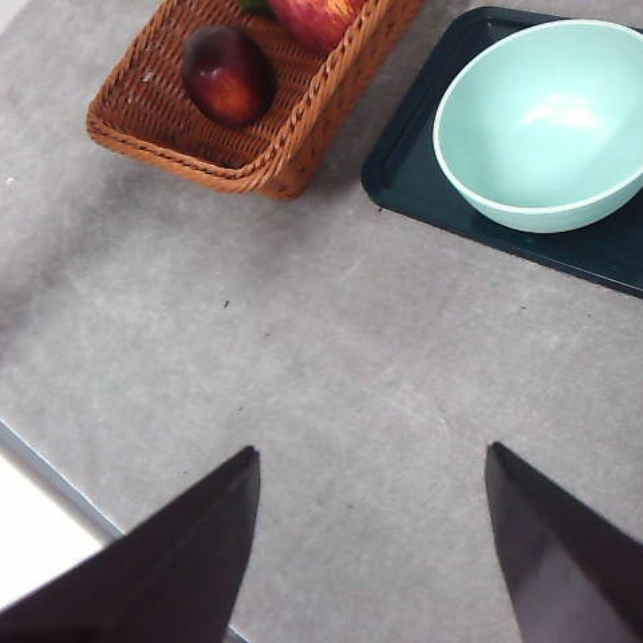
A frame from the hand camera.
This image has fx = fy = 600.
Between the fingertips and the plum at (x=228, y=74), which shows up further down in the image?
The fingertips are further down in the image.
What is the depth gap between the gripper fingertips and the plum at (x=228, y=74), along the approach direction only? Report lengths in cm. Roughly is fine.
It's 34 cm.
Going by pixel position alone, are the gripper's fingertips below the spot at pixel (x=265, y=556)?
No.
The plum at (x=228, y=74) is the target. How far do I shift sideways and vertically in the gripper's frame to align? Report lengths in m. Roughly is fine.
Shift 0.10 m left and 0.08 m up.
